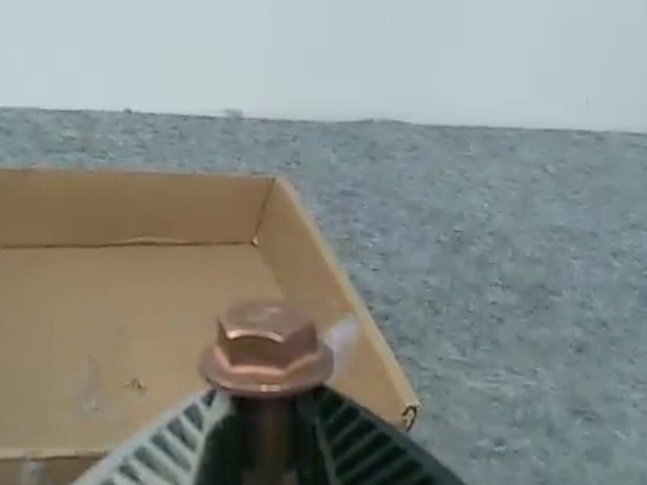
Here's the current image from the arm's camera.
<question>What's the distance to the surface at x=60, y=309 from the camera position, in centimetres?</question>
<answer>29.6</answer>
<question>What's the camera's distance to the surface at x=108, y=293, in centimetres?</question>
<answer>31.1</answer>
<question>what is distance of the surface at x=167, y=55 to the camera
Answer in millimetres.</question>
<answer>506</answer>
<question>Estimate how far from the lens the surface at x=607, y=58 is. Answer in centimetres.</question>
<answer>64.9</answer>
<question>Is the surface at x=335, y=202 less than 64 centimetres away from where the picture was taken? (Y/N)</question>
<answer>Y.</answer>
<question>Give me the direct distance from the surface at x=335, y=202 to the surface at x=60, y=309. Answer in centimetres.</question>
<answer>19.6</answer>
